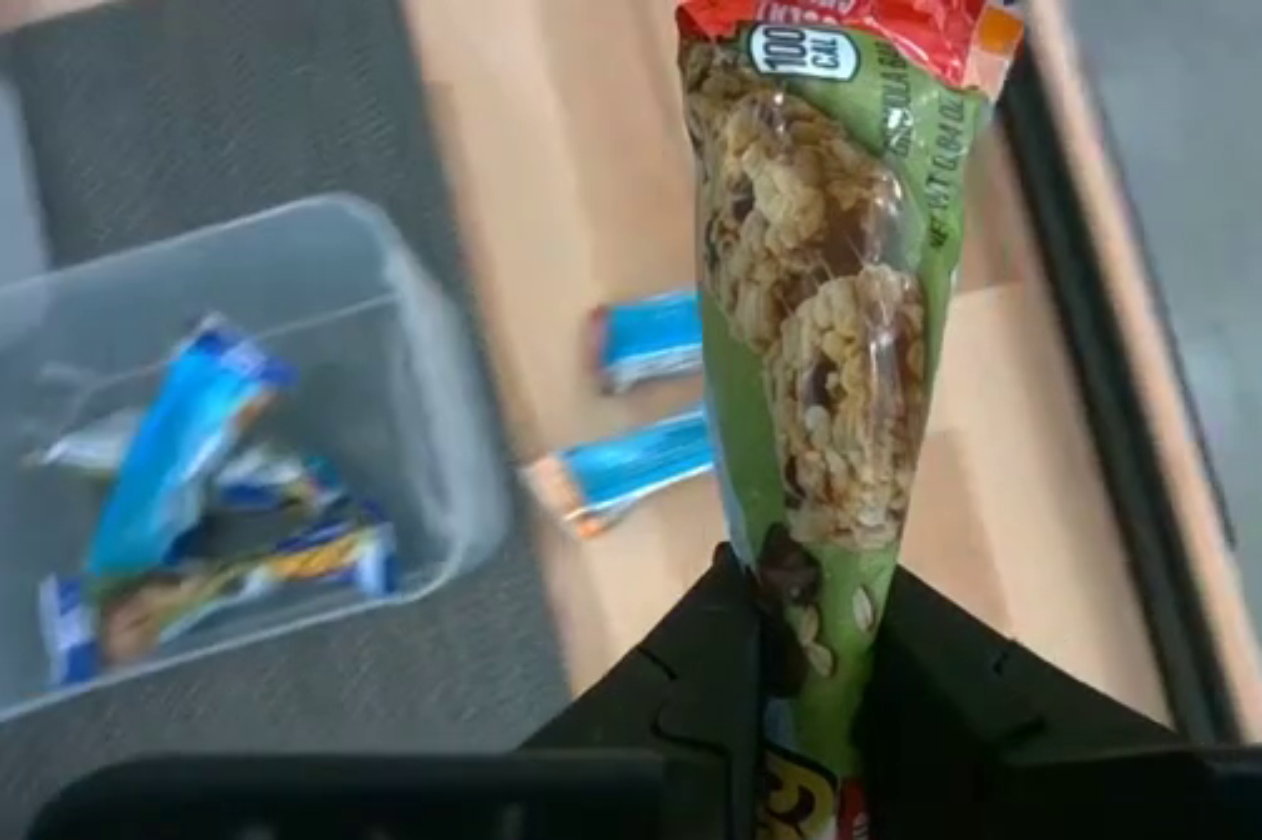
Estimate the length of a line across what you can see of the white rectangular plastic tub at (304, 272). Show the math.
Physical size ≈ 14.7 cm
Edges: (122, 253), (237, 643)
Apparent size = sqrt((237 - 122)^2 + (643 - 253)^2) = 407 px
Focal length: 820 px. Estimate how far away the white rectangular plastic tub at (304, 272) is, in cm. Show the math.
Distance = focal length * physical size / apparent size = 820 * 14.7 / 407 = 29.6 cm
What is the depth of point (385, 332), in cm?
34.5
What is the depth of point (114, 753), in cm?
33.6
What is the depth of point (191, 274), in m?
0.296
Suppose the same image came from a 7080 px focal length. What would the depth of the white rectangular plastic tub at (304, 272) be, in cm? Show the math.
Distance = focal length * physical size / apparent size = 7080 * 14.7 / 407 = 255.7 cm
